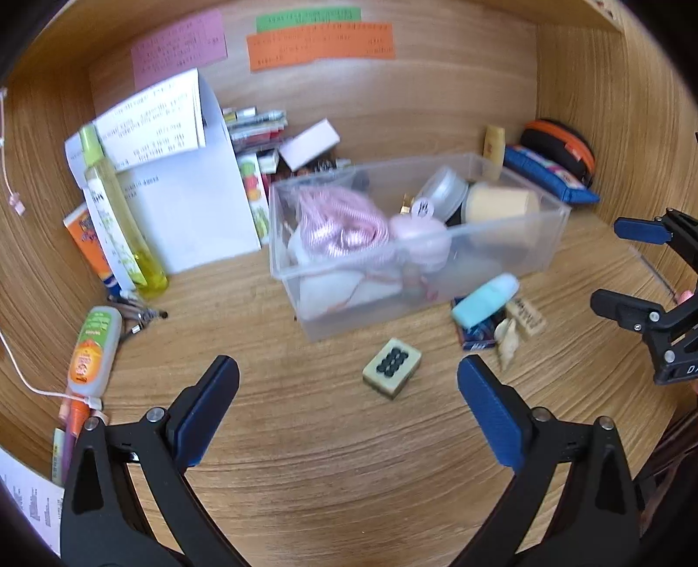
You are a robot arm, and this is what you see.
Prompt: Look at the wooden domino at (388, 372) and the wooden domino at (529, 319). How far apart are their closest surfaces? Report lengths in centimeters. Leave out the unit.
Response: 8.8

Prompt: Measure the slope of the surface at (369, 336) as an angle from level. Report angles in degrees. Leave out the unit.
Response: 0

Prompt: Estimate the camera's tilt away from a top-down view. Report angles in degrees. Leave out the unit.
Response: 48

